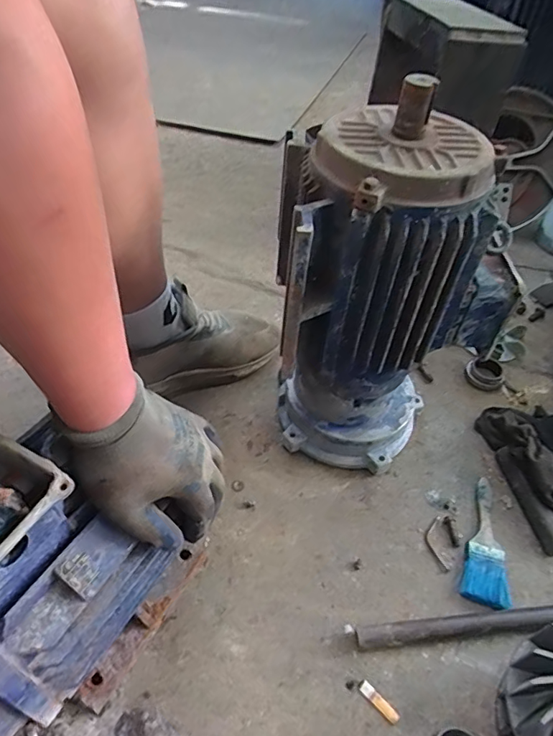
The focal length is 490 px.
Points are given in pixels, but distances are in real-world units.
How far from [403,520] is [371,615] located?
0.117 metres

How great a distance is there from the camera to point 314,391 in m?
0.571

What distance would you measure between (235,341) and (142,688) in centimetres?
41.0

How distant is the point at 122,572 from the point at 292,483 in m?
0.255

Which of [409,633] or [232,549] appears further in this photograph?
[232,549]

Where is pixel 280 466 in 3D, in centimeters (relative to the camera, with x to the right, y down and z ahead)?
(0.5, 12.5, 62.4)

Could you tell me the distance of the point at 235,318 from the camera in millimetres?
720

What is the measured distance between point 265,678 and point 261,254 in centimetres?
71.8

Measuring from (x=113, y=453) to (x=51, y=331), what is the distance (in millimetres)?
114

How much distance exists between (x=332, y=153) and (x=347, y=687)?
1.575 ft

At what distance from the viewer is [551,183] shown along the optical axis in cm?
112.0

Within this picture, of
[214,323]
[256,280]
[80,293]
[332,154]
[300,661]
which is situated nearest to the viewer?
[80,293]

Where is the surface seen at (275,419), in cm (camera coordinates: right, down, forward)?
(-0.1, 7.0, 67.3)

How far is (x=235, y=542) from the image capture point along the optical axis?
554 mm

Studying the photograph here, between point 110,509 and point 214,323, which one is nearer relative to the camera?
point 110,509

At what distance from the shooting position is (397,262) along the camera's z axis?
15.75 inches

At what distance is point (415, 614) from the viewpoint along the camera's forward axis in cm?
51.4

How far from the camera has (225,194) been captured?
1.166 metres

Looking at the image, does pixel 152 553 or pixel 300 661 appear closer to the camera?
pixel 152 553

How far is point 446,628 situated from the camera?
0.498m

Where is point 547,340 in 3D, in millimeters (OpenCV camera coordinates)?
(437, -45, 792)

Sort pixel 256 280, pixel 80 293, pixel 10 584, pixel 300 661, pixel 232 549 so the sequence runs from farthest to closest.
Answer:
pixel 256 280 > pixel 232 549 > pixel 300 661 > pixel 10 584 > pixel 80 293

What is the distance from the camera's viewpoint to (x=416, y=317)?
444 mm
